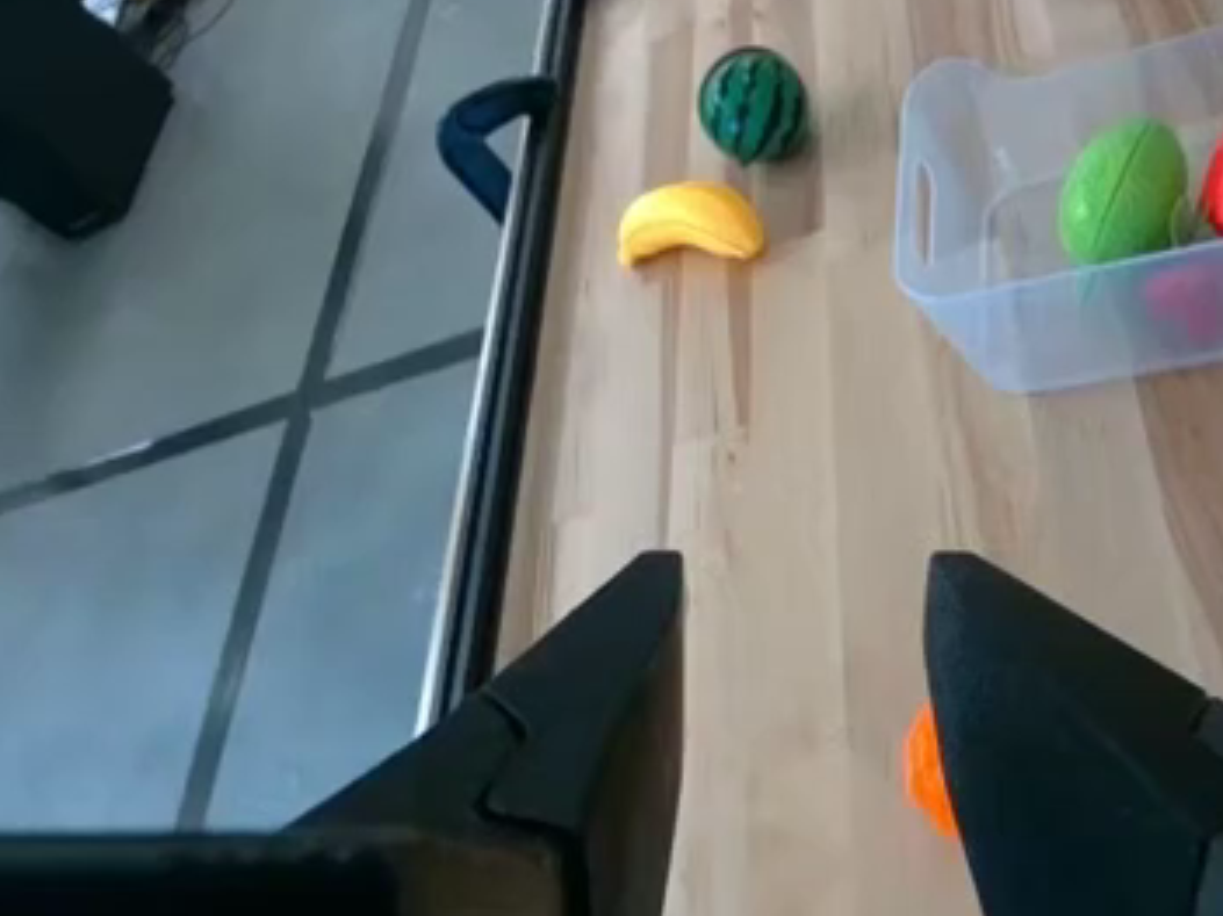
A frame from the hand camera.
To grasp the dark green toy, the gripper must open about 5.9 cm.
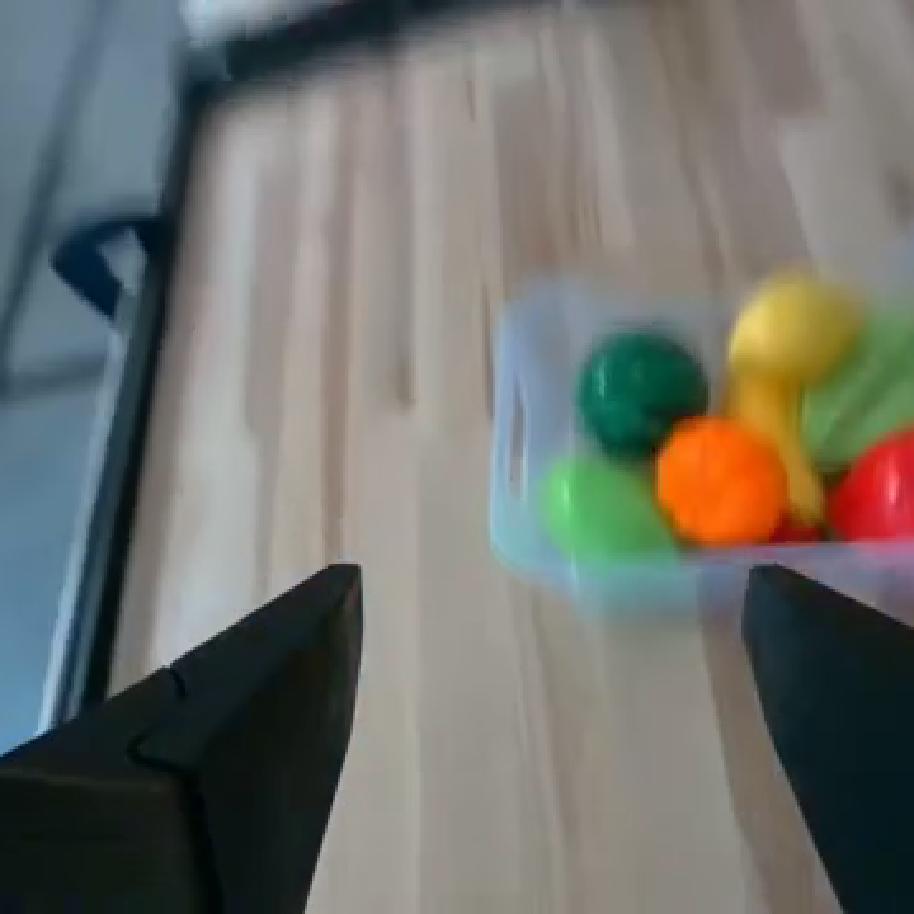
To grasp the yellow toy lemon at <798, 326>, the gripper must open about 4.5 cm.
